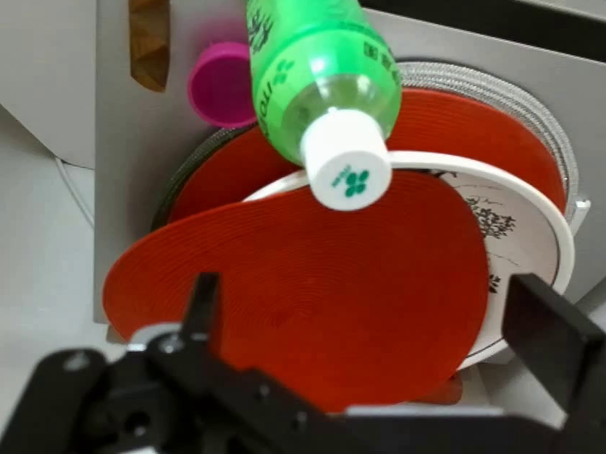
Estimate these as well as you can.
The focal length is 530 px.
In camera coordinates, the magenta cup @ [221, 86] has a depth of 35.8 centimetres.
Of the bottle @ [320, 57] and the surface at [569, 170], the one farther from the camera is the surface at [569, 170].
Looking at the surface at [392, 250] and the surface at [481, 379], the one further back is the surface at [481, 379].
Between the surface at [17, 52] and the surface at [303, 195], the lens is nearest to the surface at [303, 195].
Seen from the camera, the surface at [585, 52] lies at a depth of 40.3 centimetres.
The distance between the camera and the surface at [312, 267] comes out to 44.0 centimetres.
